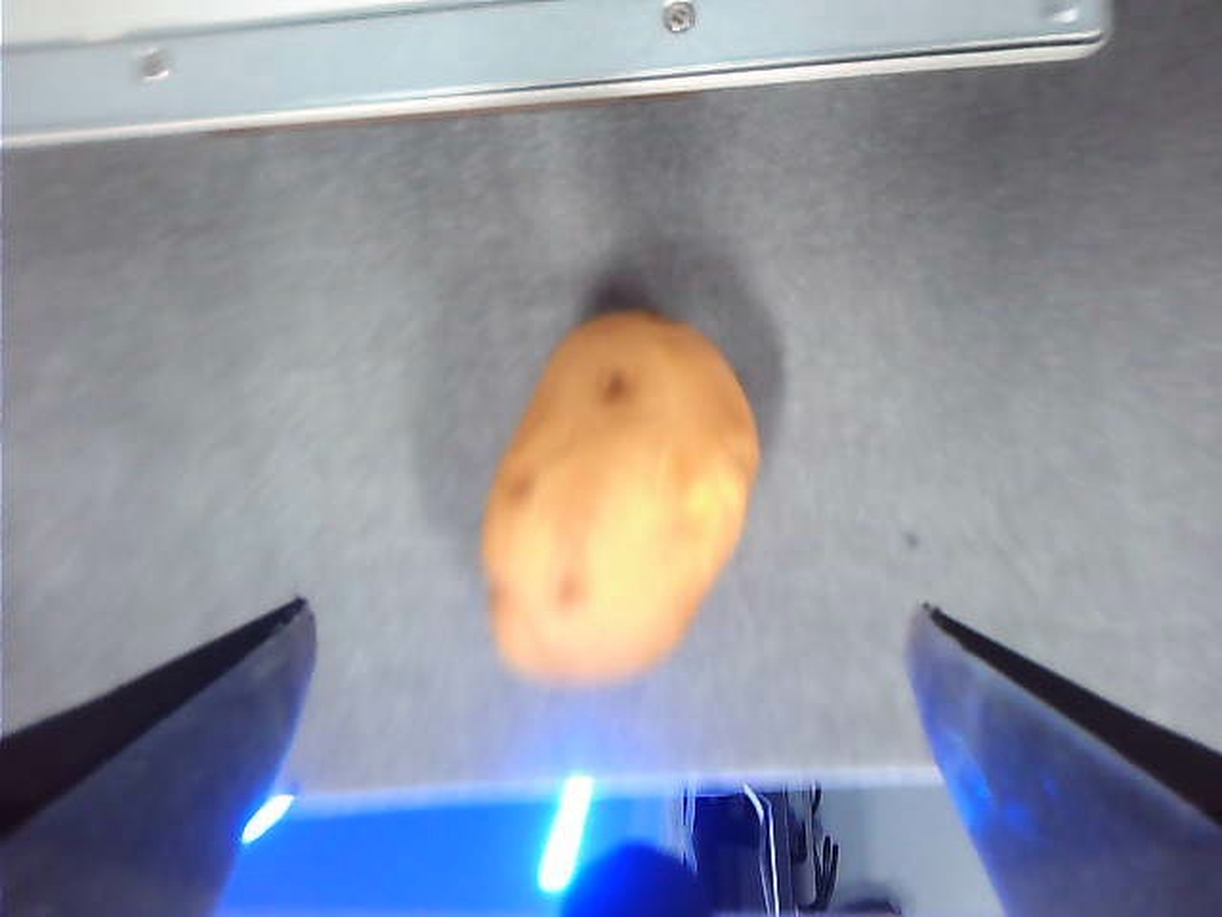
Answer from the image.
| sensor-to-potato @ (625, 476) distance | 19cm. |
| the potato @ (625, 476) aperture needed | 6cm. |
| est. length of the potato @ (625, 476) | 9cm. |
